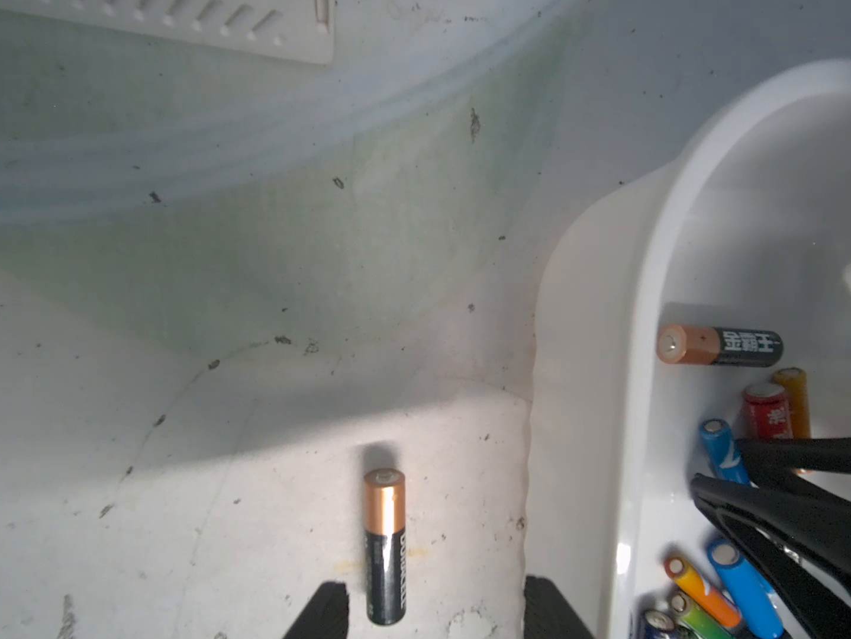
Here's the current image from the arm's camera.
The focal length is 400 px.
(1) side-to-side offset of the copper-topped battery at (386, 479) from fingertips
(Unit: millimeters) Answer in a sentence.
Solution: The lateral move that lines the hand up with the copper-topped battery at (386, 479) is 16mm left.
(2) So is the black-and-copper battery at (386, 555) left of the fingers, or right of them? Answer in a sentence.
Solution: With the gripper as reference, the black-and-copper battery at (386, 555) sits to the left.
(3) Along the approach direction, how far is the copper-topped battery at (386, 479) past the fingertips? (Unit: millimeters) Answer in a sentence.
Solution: The forward offset of the copper-topped battery at (386, 479) from the gripper's fingertips along the approach axis is 38mm.
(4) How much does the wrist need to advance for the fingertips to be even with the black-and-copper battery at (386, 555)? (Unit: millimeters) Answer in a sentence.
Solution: Along the tool axis, the black-and-copper battery at (386, 555) sits beyond the tool tip by 28mm.
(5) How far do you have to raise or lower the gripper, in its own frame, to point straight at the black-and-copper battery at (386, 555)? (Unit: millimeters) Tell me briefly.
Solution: Go 25mm down.
